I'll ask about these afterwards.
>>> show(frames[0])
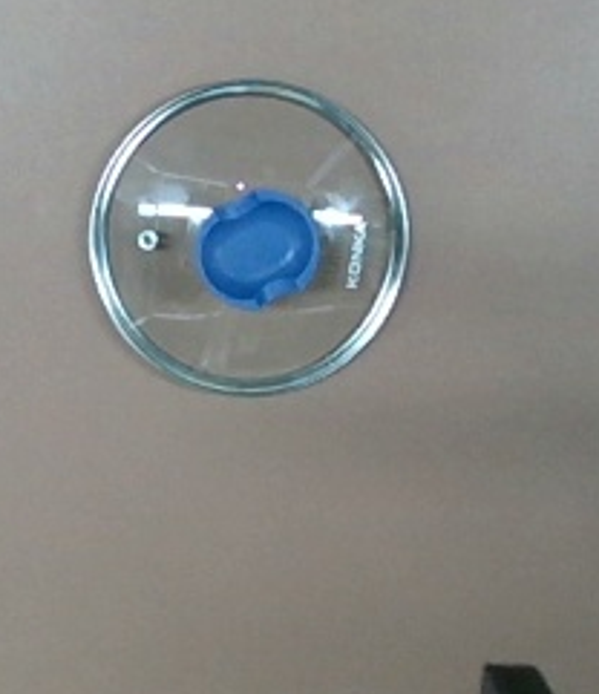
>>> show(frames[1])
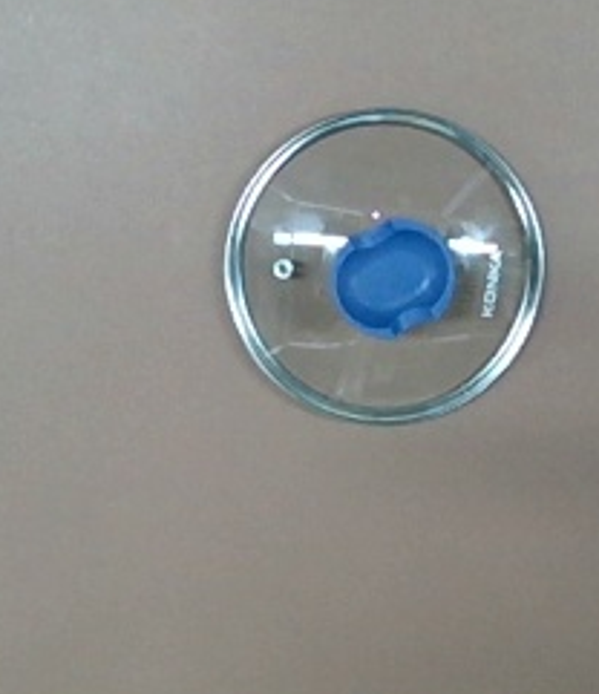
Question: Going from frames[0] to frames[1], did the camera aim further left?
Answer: Yes.

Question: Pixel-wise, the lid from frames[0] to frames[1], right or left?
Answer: Right.

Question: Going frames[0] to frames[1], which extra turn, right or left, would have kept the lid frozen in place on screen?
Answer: Right.

